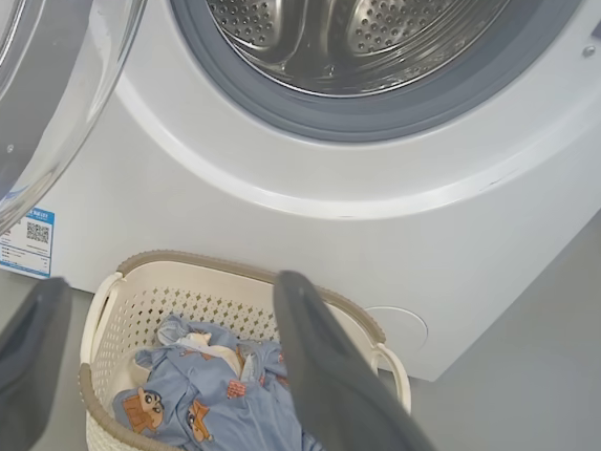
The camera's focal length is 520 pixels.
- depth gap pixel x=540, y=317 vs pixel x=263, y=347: 14.2 inches.
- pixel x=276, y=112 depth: 18.7 inches.
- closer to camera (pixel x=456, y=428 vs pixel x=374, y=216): Pixel x=374, y=216.
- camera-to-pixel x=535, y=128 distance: 19.7 inches.
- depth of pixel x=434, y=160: 20.4 inches.
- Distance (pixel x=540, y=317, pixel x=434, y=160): 20.6 inches.
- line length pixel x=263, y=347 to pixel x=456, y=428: 10.8 inches.
